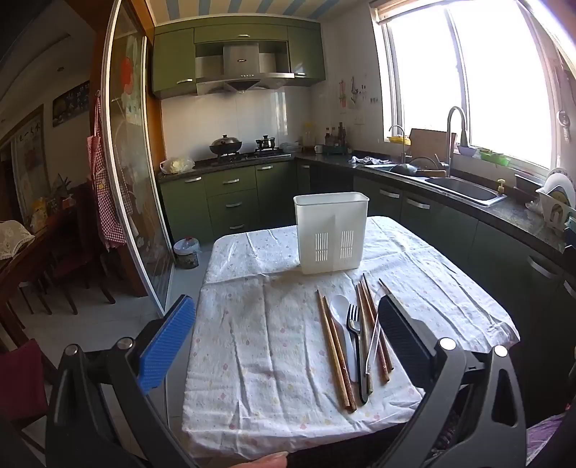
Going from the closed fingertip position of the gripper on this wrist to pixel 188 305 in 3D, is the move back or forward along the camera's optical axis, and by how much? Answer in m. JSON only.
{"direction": "back", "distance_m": 0.027}

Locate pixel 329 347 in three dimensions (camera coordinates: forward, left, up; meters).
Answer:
(0.294, -0.064, -0.164)

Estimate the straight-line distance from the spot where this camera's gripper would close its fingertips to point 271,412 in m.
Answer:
0.195

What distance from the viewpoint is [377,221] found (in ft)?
2.290

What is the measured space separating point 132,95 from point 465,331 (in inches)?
76.09

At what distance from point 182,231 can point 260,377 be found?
190.1 cm

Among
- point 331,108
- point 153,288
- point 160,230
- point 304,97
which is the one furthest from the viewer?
point 304,97

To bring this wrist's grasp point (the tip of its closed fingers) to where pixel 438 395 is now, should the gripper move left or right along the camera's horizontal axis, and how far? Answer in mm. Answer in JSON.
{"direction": "right", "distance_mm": 45}

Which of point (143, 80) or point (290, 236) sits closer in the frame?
point (290, 236)

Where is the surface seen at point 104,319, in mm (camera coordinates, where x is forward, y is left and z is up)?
(1168, 1373, -636)

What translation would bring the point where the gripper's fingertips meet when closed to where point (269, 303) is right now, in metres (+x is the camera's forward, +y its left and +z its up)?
(0.260, 0.031, -0.089)

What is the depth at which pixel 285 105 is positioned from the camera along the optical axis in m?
2.267

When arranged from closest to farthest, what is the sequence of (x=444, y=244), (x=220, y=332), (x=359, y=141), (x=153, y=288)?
(x=220, y=332) < (x=444, y=244) < (x=153, y=288) < (x=359, y=141)

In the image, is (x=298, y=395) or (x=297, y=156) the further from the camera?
(x=297, y=156)

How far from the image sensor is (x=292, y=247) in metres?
0.576

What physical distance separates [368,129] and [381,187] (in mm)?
994

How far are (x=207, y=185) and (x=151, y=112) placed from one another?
98.5 cm

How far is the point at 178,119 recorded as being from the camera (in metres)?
1.917

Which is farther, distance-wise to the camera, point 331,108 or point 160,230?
point 331,108

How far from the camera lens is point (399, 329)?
83 millimetres

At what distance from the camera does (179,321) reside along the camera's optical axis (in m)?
0.092

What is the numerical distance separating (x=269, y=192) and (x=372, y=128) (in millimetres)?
1113

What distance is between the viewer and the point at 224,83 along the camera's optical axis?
1.652 metres

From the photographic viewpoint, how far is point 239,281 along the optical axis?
18.05 inches

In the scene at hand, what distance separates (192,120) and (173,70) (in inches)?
25.29

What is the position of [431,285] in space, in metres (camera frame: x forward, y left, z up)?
(0.383, -0.303, -0.103)

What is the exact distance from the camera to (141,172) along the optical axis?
4.225 ft
